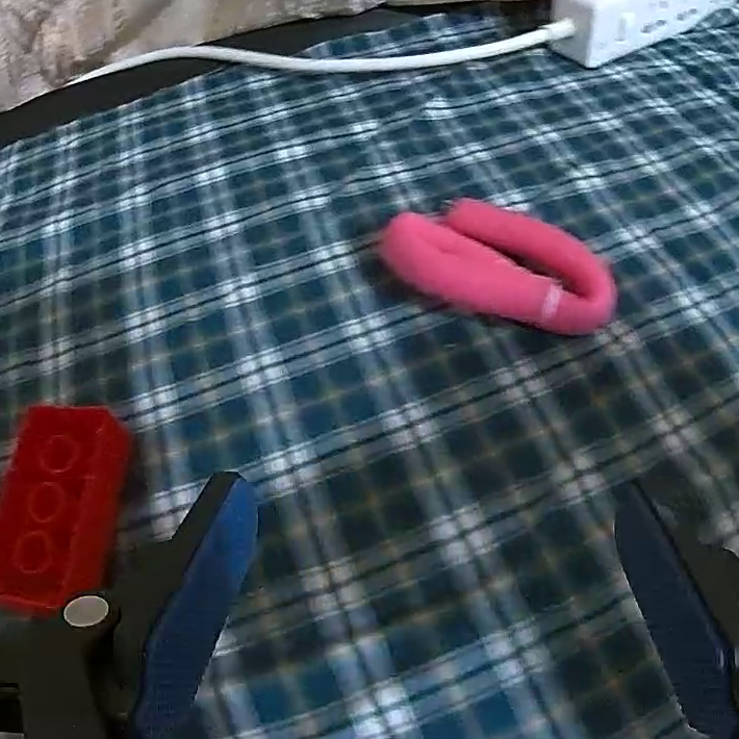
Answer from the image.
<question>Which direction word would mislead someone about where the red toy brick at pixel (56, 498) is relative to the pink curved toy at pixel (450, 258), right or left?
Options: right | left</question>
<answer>right</answer>
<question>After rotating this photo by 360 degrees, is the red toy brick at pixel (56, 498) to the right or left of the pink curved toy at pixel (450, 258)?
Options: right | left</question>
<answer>left</answer>
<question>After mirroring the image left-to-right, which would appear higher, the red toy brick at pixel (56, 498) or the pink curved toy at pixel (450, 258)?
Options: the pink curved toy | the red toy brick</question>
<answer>the pink curved toy</answer>
